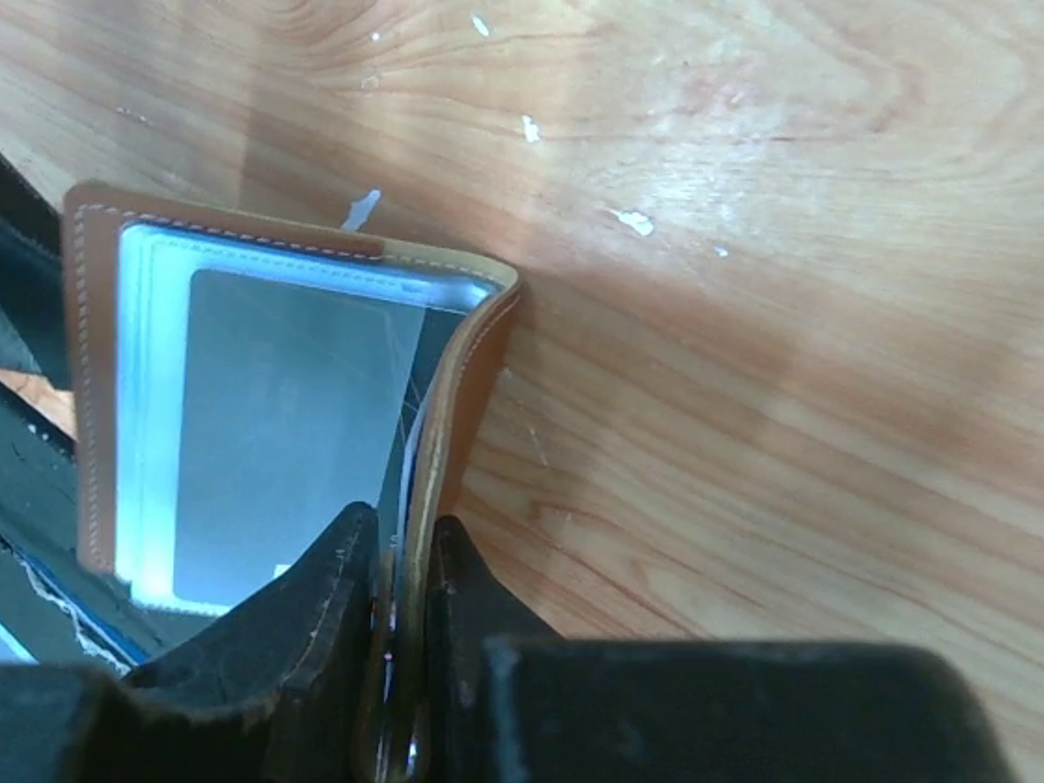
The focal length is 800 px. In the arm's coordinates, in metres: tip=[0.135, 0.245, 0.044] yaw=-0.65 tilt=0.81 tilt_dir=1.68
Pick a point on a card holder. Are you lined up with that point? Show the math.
Card holder: pixel (291, 347)
Where the gripper would land, going straight down: (493, 470)
Gap right in the image ≈ -0.024 m
Gap up in the image ≈ 0.030 m
Image right, in the arm's axes = (cos(yaw), sin(yaw)) = (cos(-0.65), sin(-0.65)) = (0.796, -0.605)
Image up, in the arm's axes = (-sin(yaw), cos(yaw)) = (0.605, 0.796)
Move = gap right * image right + gap up * image up = -0.024 * (0.796, -0.605) + 0.030 * (0.605, 0.796) = (-0.001, 0.038) m
New position = tip + move = (0.135, 0.245) + (-0.001, 0.038) = (0.134, 0.283) m
Distance to move = sqrt((-0.001)^2 + 0.038^2) = 0.038 m
Lined up (within 0.02 m)? 0.038 >= 0.02, so no
